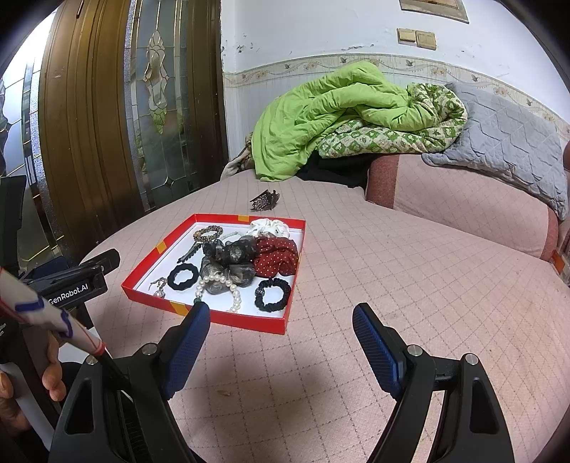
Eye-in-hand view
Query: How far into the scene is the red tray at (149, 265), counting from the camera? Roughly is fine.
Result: about 347 mm
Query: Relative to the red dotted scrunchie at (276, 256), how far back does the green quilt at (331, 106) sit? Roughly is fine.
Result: about 316 mm
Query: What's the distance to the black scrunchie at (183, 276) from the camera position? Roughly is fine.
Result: about 332 mm
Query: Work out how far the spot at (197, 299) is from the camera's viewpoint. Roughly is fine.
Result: about 288 mm
